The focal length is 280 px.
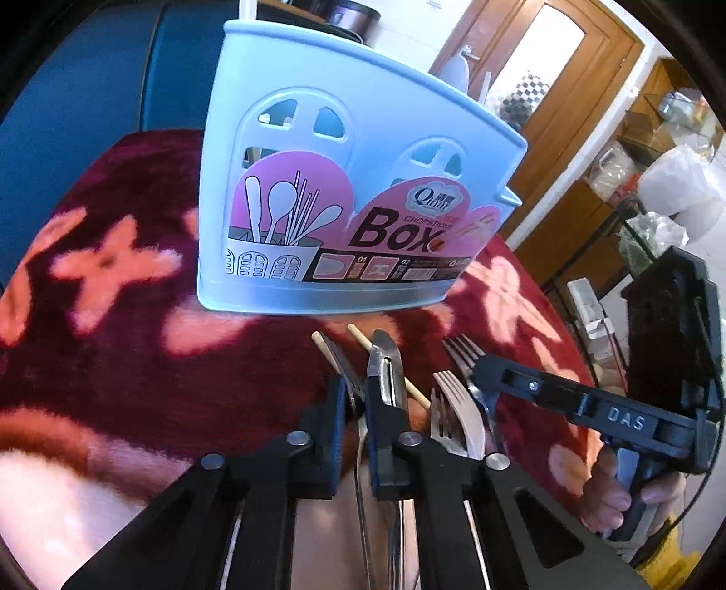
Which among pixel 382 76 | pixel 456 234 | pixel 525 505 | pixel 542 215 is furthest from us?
pixel 542 215

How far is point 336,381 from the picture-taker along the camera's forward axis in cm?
11.6

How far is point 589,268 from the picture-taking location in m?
0.631

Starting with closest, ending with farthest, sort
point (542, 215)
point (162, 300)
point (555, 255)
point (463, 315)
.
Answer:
point (162, 300) < point (463, 315) < point (555, 255) < point (542, 215)

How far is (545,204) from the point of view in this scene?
121.0 cm

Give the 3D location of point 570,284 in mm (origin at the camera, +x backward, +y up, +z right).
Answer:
(-458, 55, 442)

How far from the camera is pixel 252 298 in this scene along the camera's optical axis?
143 mm

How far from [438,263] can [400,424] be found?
0.115 metres

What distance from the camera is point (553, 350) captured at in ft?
0.802

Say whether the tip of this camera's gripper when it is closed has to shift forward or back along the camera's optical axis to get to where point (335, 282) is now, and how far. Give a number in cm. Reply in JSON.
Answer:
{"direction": "forward", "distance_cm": 2.2}

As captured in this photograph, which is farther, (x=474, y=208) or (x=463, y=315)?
(x=463, y=315)

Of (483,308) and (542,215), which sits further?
(542,215)

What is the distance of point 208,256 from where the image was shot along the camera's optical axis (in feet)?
0.389

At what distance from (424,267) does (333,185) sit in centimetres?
8.8

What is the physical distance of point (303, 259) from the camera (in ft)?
0.430

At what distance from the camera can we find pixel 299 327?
15.3 cm

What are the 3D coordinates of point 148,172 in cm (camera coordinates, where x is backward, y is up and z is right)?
(-18.7, 13.2, -19.9)

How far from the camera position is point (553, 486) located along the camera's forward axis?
14.1 cm

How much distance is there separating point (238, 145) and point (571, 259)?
24.07 inches

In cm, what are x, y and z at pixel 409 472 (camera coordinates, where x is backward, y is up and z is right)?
(-7.0, -4.6, 1.5)

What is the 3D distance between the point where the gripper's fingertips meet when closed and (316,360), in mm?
26

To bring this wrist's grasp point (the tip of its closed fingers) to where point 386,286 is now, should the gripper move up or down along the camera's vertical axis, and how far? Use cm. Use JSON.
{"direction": "up", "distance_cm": 4.9}

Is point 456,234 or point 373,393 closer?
point 373,393

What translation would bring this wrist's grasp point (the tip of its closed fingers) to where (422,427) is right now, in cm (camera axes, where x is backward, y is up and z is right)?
(-0.8, -2.8, 3.5)

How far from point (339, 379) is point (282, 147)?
9.4 centimetres

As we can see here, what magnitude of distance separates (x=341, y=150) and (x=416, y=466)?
0.108m

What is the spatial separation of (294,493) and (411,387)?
99 millimetres
